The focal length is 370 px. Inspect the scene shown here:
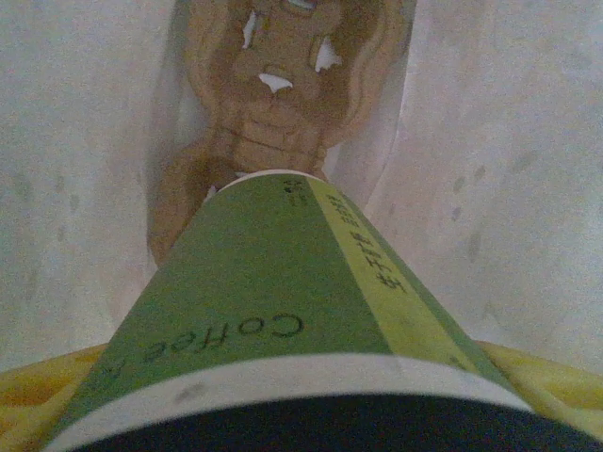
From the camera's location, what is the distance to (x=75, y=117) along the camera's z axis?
0.771ft

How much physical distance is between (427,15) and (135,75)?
19.0cm

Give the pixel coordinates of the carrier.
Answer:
[272, 121]

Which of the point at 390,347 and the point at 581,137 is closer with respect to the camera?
the point at 390,347

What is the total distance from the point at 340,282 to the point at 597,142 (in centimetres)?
32.8

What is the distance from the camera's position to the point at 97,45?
22.1cm

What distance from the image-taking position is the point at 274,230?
0.256 feet

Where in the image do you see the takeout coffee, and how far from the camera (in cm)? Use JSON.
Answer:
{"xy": [272, 292], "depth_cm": 5.9}

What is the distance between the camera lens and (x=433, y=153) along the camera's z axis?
0.274 meters

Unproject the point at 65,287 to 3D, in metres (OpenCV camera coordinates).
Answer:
(-0.179, 0.047, 0.280)

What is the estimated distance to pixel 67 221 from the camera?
261mm

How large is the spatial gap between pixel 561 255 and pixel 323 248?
1.127 ft

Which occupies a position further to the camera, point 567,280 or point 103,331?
point 567,280

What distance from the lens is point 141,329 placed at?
0.063 m

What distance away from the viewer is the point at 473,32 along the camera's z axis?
24.4 cm

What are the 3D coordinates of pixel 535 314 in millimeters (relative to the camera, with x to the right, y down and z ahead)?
(226, 85, 352)

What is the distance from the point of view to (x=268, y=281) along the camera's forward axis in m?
0.062

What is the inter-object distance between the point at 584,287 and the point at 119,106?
422mm
